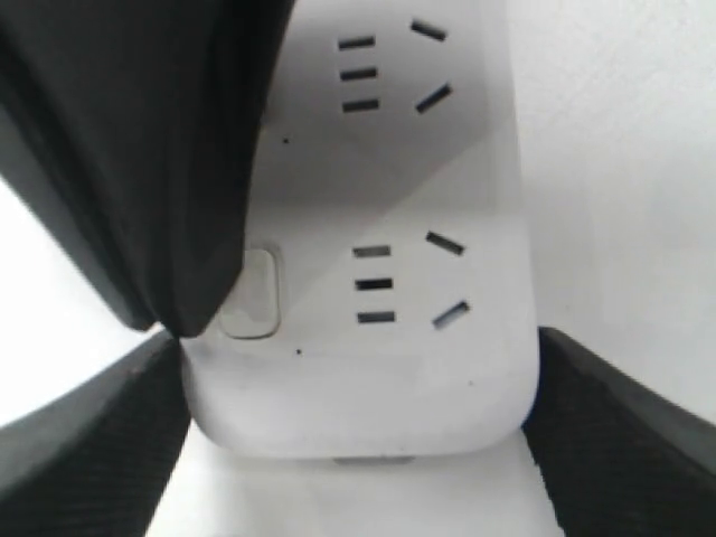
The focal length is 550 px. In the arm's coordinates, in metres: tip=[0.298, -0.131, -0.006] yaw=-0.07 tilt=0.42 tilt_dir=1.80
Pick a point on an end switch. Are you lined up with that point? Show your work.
End switch: pixel (253, 294)
Going straight down, the gripper lands at: (363, 390)
Error right in the picture ~ -0.018 m
Error up in the picture ~ 0.022 m
Picture right, in the arm's axes = (cos(yaw), sin(yaw)) = (cos(-0.07), sin(-0.07)) = (0.998, -0.070)
Picture up, in the arm's axes = (-sin(yaw), cos(yaw)) = (0.070, 0.998)
Move = error right * picture right + error up * picture up = -0.018 * (0.998, -0.070) + 0.022 * (0.070, 0.998) = (-0.016, 0.023) m
Target = tip + move = (0.298, -0.131) + (-0.016, 0.023) = (0.282, -0.108) m
Length of the move = sqrt((-0.016)**2 + 0.023**2) = 0.028 m
Lined up (within 0.02 m)? 0.028 >= 0.02, so no
